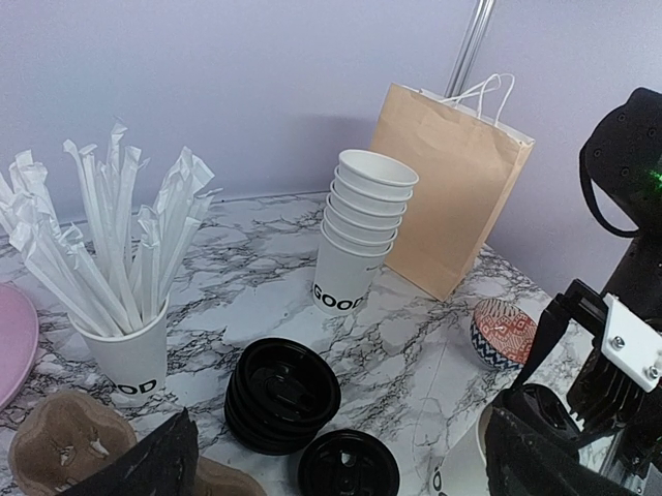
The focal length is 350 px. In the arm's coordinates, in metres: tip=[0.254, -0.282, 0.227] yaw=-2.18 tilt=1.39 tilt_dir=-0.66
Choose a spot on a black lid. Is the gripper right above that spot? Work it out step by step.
Black lid: at (348, 462)
Going straight down, the gripper lands: below the picture
Offset right in the picture ≈ 0.064 m
Offset up in the picture ≈ 0.075 m
Picture right, in the arm's axes = (cos(yaw), sin(yaw)) = (cos(-2.18), sin(-2.18)) = (-0.572, -0.820)
Picture up, in the arm's axes = (-sin(yaw), cos(yaw)) = (0.820, -0.572)
Move = offset right * picture right + offset up * picture up = 0.064 * (-0.572, -0.820) + 0.075 * (0.820, -0.572) = (0.025, -0.095) m
New position = tip + move = (0.254, -0.282) + (0.025, -0.095) = (0.279, -0.377) m
Length of the move = sqrt(0.025^2 + (-0.095)^2) = 0.098 m
Lined up (within 0.02 m)? 0.098 >= 0.02, so no
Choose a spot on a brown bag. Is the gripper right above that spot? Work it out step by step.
Brown bag: at (468, 159)
Going straight down, the gripper lands: below the picture
Offset right in the picture ≈ 0.179 m
Offset up in the picture ≈ 0.376 m
Picture right, in the arm's axes = (cos(yaw), sin(yaw)) = (cos(-2.18), sin(-2.18)) = (-0.572, -0.820)
Picture up, in the arm's axes = (-sin(yaw), cos(yaw)) = (0.820, -0.572)
Move = offset right * picture right + offset up * picture up = 0.179 * (-0.572, -0.820) + 0.376 * (0.820, -0.572) = (0.206, -0.362) m
New position = tip + move = (0.254, -0.282) + (0.206, -0.362) = (0.460, -0.644) m
Length of the move = sqrt(0.206^2 + (-0.362)^2) = 0.417 m
Lined up (within 0.02 m)? 0.417 >= 0.02, so no
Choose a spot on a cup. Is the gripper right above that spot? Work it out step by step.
Cup: at (345, 271)
Going straight down, the gripper lands: below the picture
Offset right in the picture ≈ 0.046 m
Offset up in the picture ≈ 0.266 m
Picture right, in the arm's axes = (cos(yaw), sin(yaw)) = (cos(-2.18), sin(-2.18)) = (-0.572, -0.820)
Picture up, in the arm's axes = (-sin(yaw), cos(yaw)) = (0.820, -0.572)
Move = offset right * picture right + offset up * picture up = 0.046 * (-0.572, -0.820) + 0.266 * (0.820, -0.572) = (0.192, -0.190) m
New position = tip + move = (0.254, -0.282) + (0.192, -0.190) = (0.446, -0.472) m
Length of the move = sqrt(0.192^2 + (-0.190)^2) = 0.270 m
Lined up (within 0.02 m)? 0.270 >= 0.02, so no
